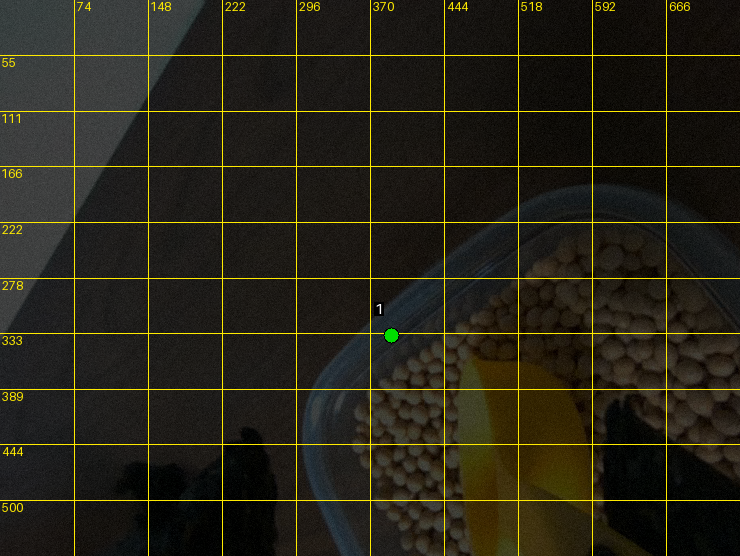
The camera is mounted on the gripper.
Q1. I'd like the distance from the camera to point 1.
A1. 17.8 cm.

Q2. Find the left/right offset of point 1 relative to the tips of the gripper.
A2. 1.0 cm left.

